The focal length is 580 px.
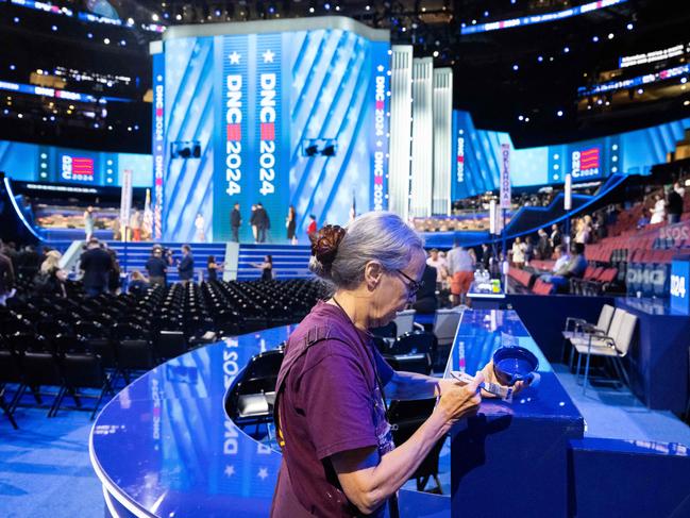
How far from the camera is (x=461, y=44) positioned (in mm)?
27391

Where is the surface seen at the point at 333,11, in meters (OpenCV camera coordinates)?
(-0.49, -10.33, 24.03)

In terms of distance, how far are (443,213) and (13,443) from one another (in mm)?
21596

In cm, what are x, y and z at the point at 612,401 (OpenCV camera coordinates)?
(272, 145, 584)

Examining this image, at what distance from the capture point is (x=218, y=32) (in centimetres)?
2080

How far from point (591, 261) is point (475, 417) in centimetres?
1576

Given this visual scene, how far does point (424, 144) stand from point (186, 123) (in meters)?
9.62

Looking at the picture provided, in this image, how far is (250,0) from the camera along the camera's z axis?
883 inches

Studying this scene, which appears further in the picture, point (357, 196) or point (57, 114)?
point (57, 114)

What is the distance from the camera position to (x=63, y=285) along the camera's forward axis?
11.2 metres

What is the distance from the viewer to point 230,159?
20562 mm

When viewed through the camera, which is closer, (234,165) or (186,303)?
(186,303)

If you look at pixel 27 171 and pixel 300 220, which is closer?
pixel 300 220

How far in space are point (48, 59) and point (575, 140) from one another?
28.2m

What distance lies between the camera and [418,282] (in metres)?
1.31

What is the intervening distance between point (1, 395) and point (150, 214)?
693 inches

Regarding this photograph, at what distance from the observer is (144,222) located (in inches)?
887

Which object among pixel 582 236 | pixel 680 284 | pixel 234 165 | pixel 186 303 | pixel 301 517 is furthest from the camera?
pixel 234 165

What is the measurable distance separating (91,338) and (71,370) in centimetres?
70

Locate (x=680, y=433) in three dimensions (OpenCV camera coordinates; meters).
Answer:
(2.79, 1.45, 4.79)

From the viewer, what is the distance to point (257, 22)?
20.5m

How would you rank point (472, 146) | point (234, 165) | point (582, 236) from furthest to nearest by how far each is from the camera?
point (472, 146)
point (234, 165)
point (582, 236)

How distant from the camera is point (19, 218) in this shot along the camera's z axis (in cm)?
2470
